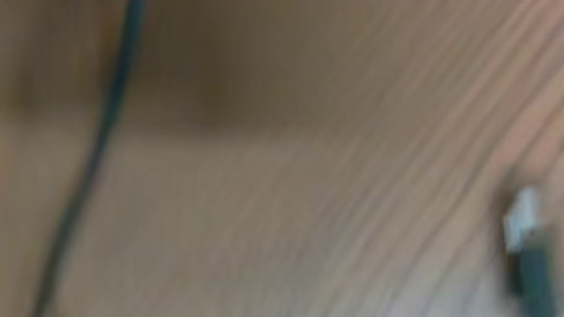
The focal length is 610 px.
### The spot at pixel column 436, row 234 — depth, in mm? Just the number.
204

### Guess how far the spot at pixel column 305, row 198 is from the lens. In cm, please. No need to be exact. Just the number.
20

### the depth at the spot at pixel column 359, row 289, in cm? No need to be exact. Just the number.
20

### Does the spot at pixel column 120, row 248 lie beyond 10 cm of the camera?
Yes.

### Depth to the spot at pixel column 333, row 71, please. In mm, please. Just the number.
206

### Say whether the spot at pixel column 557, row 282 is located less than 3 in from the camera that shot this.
No.

